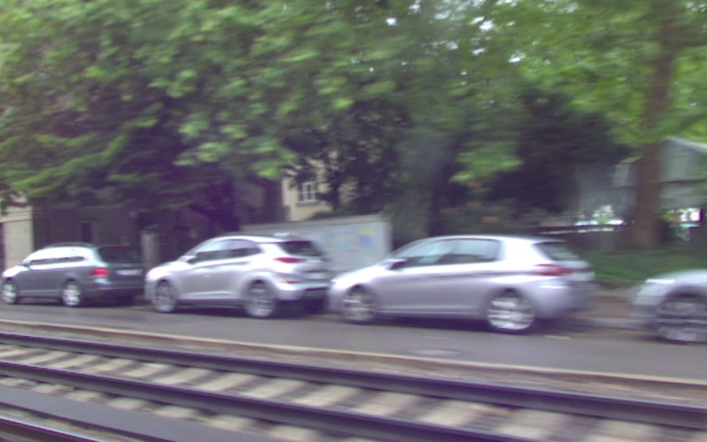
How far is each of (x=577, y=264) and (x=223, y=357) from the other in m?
5.71

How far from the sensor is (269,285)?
14.2 meters

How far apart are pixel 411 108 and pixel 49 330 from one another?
16864 mm

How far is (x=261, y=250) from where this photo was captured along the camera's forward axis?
14442 mm

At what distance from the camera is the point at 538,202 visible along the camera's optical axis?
1966cm

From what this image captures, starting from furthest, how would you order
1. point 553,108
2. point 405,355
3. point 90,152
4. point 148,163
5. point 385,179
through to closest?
point 385,179 > point 148,163 > point 553,108 > point 90,152 > point 405,355

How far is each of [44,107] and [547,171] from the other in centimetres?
1260

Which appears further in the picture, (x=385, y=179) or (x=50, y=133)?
(x=385, y=179)

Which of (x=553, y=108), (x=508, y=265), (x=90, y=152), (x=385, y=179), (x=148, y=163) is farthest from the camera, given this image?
(x=385, y=179)

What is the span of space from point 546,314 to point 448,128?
10.6 m

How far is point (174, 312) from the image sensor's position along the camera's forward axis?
1522 centimetres

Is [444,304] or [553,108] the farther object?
[553,108]

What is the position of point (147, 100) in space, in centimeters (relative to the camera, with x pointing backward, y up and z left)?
(-1903, 287, 508)

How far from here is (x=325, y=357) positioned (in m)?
8.66

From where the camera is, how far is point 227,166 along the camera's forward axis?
17511 millimetres

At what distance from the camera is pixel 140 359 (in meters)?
9.24

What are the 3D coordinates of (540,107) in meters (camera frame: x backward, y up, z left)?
(-20.30, 2.72, -4.56)

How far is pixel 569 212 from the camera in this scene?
19151mm

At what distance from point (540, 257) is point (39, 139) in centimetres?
1311

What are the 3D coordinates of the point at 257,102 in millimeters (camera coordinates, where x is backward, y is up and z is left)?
(-17131, 2512, 2107)

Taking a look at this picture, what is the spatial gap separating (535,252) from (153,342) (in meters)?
5.58

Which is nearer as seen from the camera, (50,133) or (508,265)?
(508,265)

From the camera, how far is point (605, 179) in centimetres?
1957
